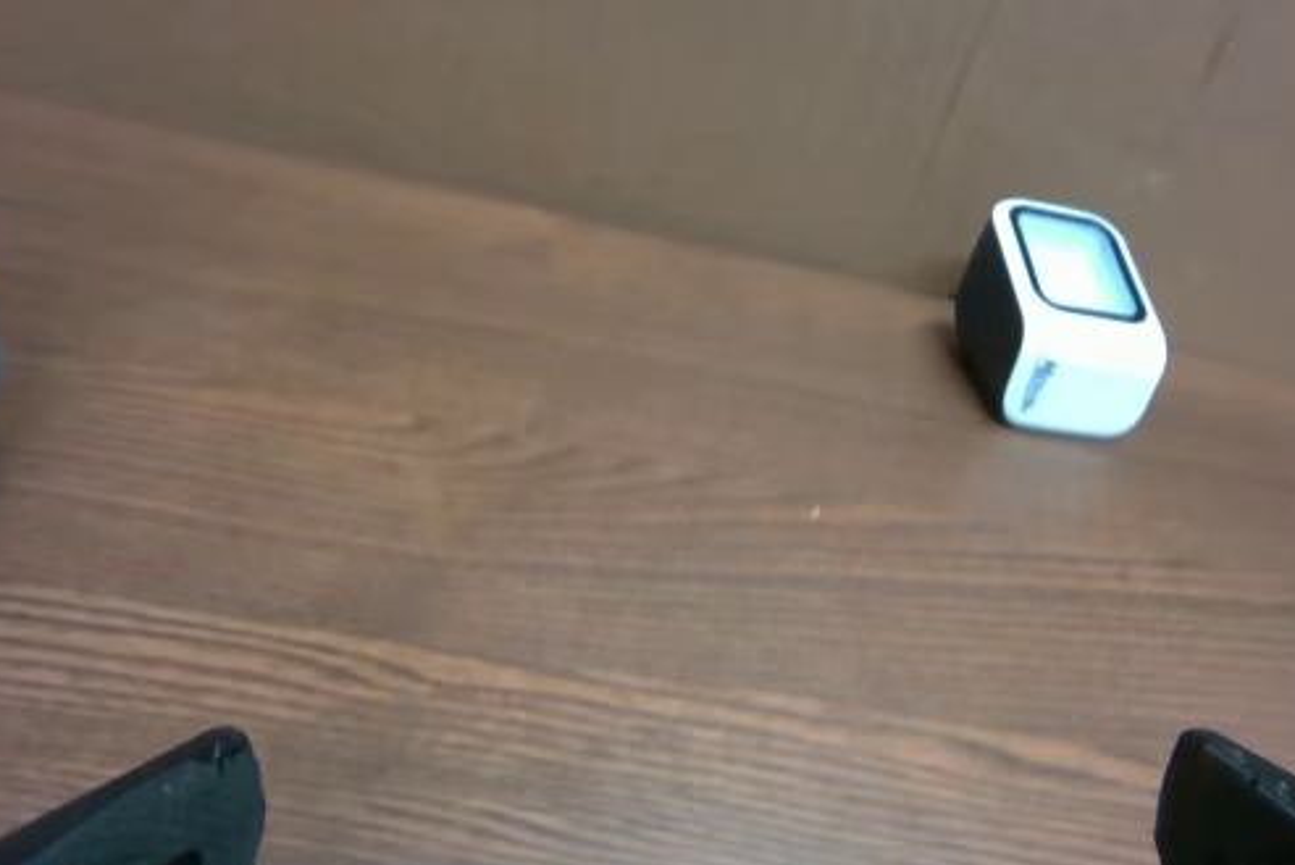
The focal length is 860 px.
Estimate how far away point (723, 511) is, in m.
0.357
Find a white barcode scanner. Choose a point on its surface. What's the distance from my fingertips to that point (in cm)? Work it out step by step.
Where the fingertips would meet: pixel (687, 778), depth ≈ 9.5 cm
White barcode scanner: pixel (1057, 324), depth ≈ 44.7 cm
Ahead = object depth - fingertip depth = 44.7 - 9.5 = 35.2 cm
Right of the fingertips ≈ 19.0 cm
Down from the fingertips ≈ -11.3 cm
Straight-line distance = sqrt(ahead^2 + right^2 + down^2) = sqrt(35.2^2 + 19.0^2 + (-11.3)^2) = 41.6 cm
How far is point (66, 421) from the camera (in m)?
0.311
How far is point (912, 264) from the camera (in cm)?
59.5
